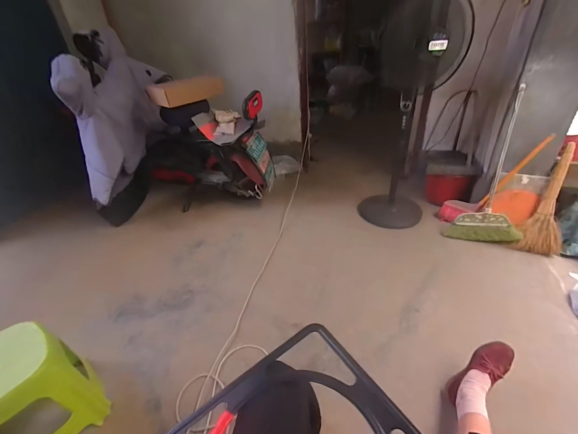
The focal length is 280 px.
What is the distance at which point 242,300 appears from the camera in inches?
51.83

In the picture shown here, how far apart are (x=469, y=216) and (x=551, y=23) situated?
2.908 feet

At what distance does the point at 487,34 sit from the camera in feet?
4.734

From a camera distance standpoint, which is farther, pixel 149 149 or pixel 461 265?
pixel 149 149

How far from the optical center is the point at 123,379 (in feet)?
3.767

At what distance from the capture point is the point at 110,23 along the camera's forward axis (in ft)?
7.136

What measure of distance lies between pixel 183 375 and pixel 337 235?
1.021 m

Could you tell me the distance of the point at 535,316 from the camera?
1101mm

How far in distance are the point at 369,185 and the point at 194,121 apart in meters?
1.546

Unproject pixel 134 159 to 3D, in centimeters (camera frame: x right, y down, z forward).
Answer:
(-112.4, -42.1, 204.5)

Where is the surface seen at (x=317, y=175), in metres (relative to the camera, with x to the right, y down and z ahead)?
(0.261, -0.380, 2.593)

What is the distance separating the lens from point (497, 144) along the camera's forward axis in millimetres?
1488

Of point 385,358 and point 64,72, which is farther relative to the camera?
point 64,72

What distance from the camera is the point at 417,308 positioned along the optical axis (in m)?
1.202

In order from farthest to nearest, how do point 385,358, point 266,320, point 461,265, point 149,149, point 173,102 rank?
1. point 149,149
2. point 173,102
3. point 461,265
4. point 266,320
5. point 385,358

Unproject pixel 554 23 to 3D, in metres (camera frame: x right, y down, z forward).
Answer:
(1.089, -0.793, 1.149)

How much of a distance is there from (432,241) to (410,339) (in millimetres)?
708

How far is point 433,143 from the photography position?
71.33 inches

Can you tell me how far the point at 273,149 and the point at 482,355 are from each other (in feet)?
6.116

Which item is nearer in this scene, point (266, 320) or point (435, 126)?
point (266, 320)

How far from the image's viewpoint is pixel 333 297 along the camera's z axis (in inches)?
51.64

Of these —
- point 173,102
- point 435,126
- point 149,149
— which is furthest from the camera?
point 149,149

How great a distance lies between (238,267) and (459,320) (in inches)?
41.23
